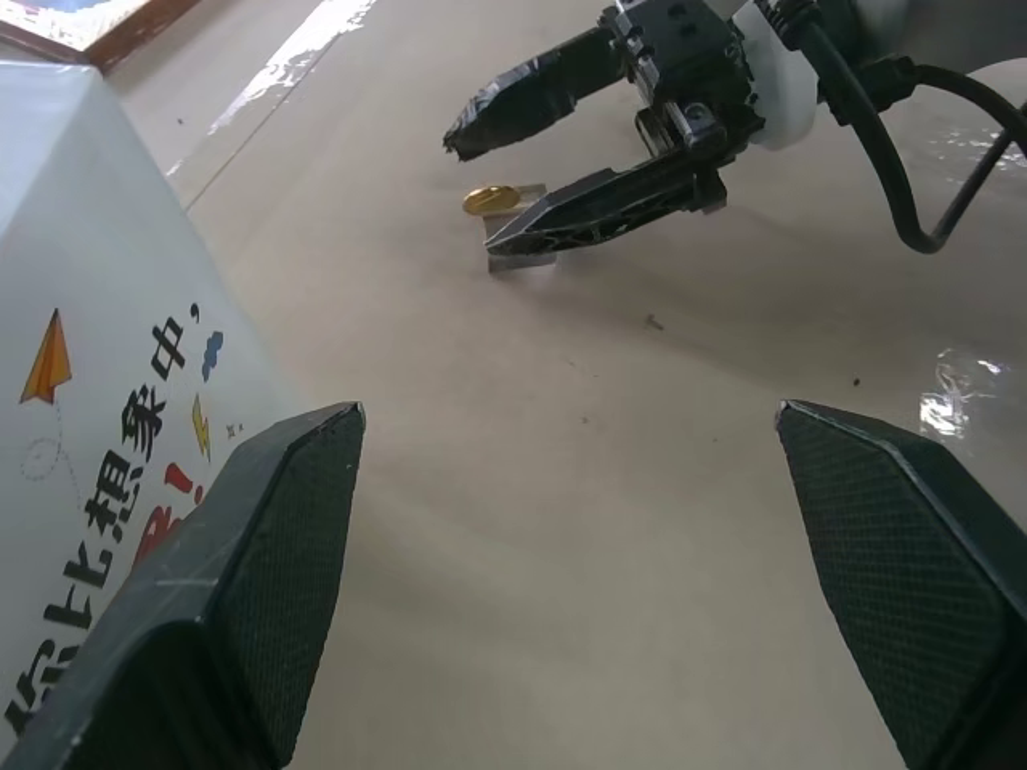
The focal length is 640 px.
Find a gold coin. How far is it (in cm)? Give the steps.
Pixel: (483, 201)
Edges: (465, 205), (518, 194)
Span in pixels = √((518 - 465)² + (205 - 194)²) = 54 px
Real span ≈ 2.3 cm
Distance = focal length × real span / span in pixels = 640 × 2.3 / 54 = 27.3 cm
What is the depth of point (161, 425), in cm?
11.0
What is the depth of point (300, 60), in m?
0.323
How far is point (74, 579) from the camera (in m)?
0.084
